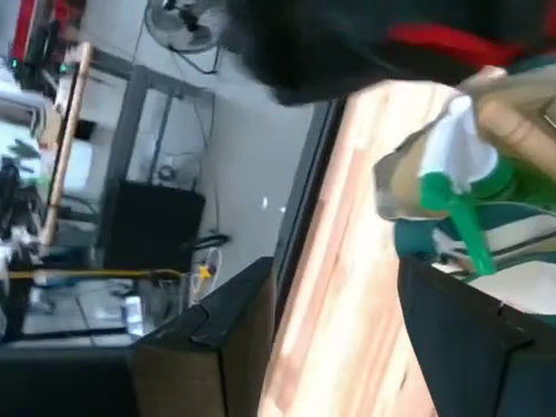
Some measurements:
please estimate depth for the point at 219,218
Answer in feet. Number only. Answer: 7.6
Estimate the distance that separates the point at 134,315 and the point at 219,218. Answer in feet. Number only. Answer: 3.4
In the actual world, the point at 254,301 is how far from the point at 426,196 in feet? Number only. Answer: 0.5
